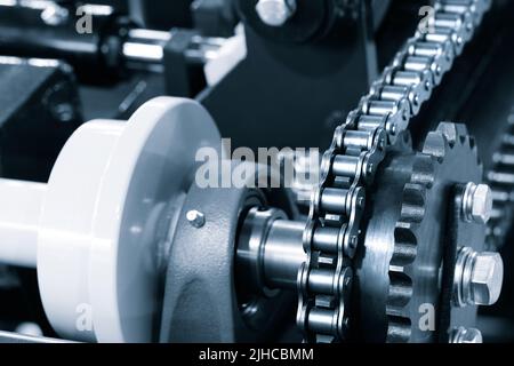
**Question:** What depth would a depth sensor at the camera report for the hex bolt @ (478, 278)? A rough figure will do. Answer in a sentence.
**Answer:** From the viewpoint of this photo, the hex bolt @ (478, 278) is 57cm away.

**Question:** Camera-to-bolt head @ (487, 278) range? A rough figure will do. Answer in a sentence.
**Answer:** In camera coordinates, the bolt head @ (487, 278) has a depth of 57cm.

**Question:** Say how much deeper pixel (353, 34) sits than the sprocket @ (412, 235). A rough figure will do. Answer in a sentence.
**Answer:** Pixel (353, 34) sits deeper in the scene than the sprocket @ (412, 235), by 18cm.

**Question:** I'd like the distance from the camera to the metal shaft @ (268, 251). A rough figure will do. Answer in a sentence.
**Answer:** The metal shaft @ (268, 251) is at a depth of 59cm.

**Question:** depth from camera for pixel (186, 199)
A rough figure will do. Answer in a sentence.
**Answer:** The distance from the camera to pixel (186, 199) is 60cm.

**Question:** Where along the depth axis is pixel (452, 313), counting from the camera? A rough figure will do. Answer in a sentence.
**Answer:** Measured from the camera, pixel (452, 313) is 58cm away.

